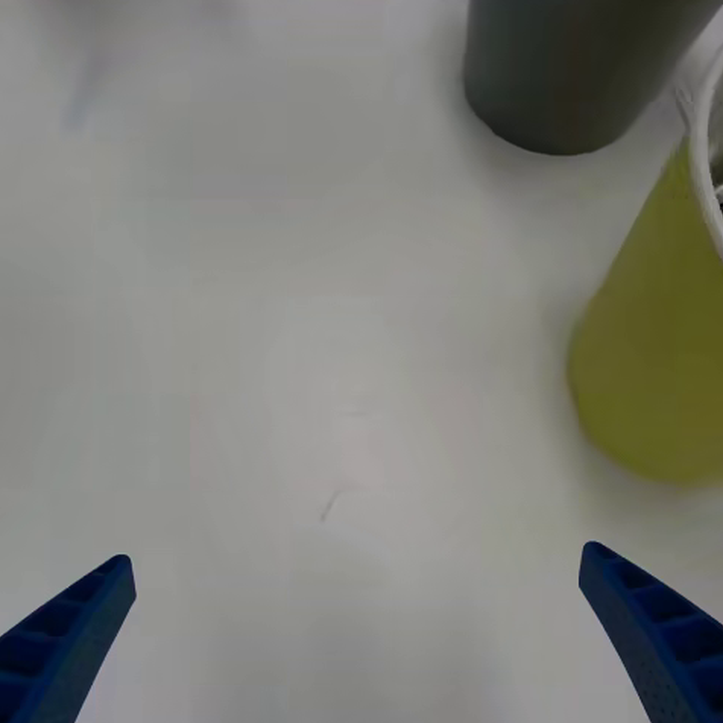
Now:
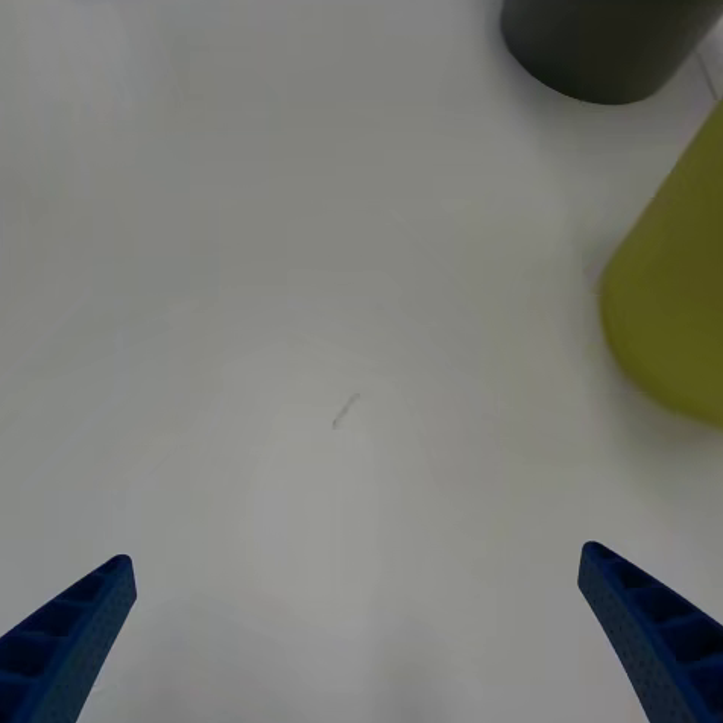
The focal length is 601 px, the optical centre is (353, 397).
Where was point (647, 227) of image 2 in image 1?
[587, 316]
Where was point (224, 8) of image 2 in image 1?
[197, 108]
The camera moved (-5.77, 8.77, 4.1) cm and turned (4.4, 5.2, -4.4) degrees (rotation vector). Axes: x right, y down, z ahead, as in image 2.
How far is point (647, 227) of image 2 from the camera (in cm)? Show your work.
Match in image 1: (587, 316)
Lens distortion: small
Corrected for the turn = (587, 316) rotated by (-4.4, -5.2, 4.4) degrees = (529, 380)
Parallax in y = 380 - 227 = 153 px
Pixels from centre = 380 - 397 = -17 px
Depth = (focal length * move down - pixels from centre * move ahead) / parallax = (601 * 8.77 - (-17) * 4.1) / 153 = (5270.77 - (-69.7)) / 153 = 5340.47 / 153 = 34.9 cm
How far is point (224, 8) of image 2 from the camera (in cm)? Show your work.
Match in image 1: (197, 108)
Lens distortion: too large to triangulate
Depth by eye: about 45.7 cm
